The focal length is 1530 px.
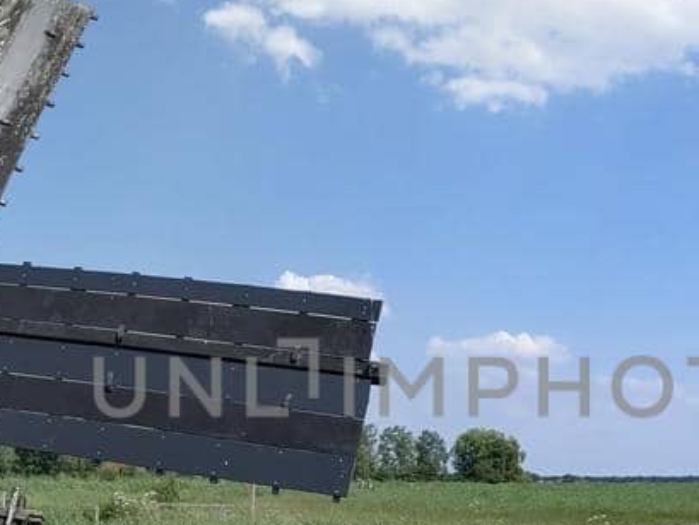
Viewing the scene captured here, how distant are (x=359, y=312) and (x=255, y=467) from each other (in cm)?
95

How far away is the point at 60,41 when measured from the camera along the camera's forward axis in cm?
1024

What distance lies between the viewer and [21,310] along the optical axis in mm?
8707

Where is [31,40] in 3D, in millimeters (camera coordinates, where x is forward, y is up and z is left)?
(10159, 1404, 2012)

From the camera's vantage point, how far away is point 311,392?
25.5 feet

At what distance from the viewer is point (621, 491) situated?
76.4 m

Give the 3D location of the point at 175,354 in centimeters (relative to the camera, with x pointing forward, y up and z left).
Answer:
(819, -50, 91)

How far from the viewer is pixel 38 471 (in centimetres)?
7716

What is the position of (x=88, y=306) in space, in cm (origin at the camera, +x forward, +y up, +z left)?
(854, -25, 142)

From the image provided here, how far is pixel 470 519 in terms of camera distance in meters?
33.5

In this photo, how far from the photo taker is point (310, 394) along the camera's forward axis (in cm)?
779

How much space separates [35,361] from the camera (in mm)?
8560

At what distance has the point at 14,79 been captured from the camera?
10069mm
